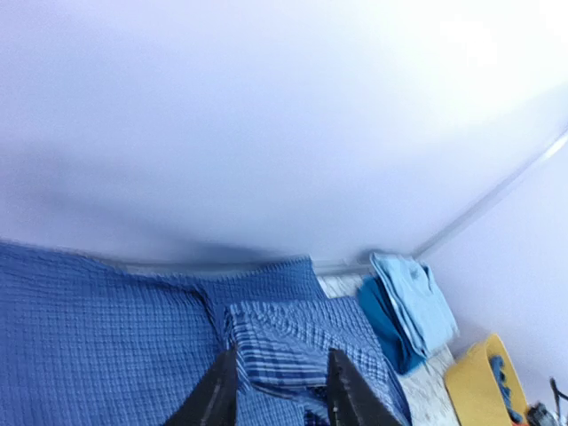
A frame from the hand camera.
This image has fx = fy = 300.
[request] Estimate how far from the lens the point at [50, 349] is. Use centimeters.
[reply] 19.9 cm
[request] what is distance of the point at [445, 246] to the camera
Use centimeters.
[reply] 73.6 cm
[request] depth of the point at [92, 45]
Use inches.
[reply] 5.0 in
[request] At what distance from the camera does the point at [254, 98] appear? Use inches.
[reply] 8.2 in
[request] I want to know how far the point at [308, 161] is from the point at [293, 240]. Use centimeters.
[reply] 16.5 cm
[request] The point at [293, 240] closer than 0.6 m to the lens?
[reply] yes
